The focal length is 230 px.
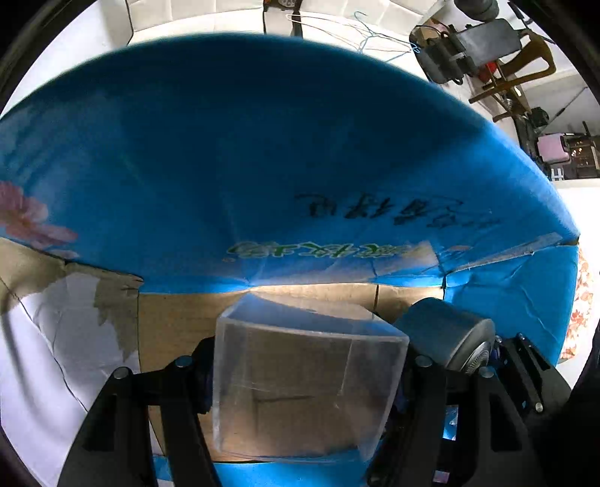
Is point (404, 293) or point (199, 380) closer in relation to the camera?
point (199, 380)

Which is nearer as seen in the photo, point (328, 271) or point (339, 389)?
point (339, 389)

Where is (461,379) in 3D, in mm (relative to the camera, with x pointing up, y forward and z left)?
(-53, 69, -68)

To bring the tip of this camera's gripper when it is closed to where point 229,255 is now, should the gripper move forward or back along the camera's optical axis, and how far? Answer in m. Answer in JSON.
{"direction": "back", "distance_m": 0.024}

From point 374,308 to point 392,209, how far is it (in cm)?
10.5

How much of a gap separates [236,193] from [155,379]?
80 millimetres

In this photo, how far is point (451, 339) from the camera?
95 millimetres

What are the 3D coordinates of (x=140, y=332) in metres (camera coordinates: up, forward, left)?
(-0.052, 0.120, 0.108)

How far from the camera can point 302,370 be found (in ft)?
0.276

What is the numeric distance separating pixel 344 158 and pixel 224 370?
0.081 meters

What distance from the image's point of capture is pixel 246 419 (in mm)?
76

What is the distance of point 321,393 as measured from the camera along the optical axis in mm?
84

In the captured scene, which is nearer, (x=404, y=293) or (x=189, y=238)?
(x=189, y=238)

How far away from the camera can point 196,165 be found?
46 mm

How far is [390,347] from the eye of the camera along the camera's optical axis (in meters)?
0.085

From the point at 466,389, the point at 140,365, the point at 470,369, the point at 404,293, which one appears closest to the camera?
the point at 466,389

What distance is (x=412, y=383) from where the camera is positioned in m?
0.071

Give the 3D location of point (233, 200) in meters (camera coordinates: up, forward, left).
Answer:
(0.016, 0.063, 0.020)

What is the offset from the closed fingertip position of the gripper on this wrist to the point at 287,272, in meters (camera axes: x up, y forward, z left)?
(0.024, 0.003, 0.008)

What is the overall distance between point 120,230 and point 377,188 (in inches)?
3.80

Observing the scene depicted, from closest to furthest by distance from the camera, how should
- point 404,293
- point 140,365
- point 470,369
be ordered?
point 470,369 < point 140,365 < point 404,293

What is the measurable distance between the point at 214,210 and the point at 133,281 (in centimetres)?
10.3

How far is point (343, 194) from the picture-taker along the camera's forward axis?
0.064 m

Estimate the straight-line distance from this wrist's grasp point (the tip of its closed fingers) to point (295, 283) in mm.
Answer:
28

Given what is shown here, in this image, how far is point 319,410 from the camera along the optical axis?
0.269 ft

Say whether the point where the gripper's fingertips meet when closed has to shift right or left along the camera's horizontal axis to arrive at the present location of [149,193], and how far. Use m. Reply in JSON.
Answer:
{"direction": "left", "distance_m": 0.043}

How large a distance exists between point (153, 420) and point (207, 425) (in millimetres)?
51
